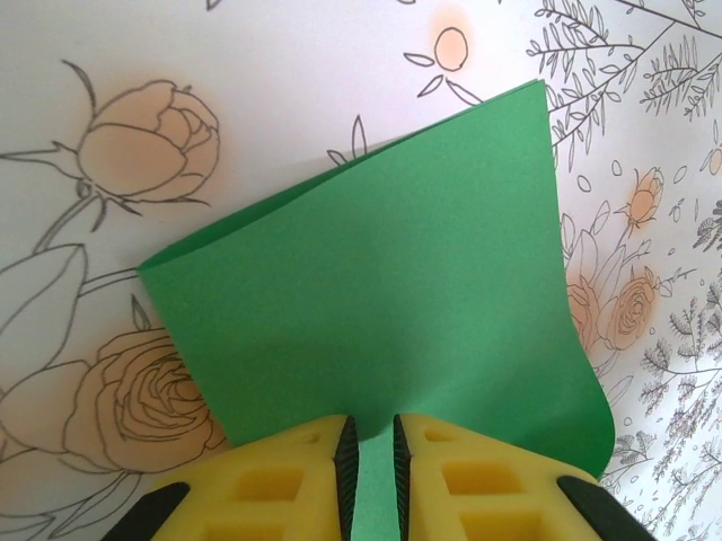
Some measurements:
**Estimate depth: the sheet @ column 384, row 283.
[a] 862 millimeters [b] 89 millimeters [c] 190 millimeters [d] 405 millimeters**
b

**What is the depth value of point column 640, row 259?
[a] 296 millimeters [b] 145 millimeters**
b

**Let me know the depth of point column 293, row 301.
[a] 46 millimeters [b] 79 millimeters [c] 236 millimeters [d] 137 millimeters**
b

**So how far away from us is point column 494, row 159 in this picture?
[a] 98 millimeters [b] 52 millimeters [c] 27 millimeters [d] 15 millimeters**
a

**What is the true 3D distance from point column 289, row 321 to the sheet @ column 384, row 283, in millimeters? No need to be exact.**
21 millimeters

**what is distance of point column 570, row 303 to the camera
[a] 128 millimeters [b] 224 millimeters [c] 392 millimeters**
a

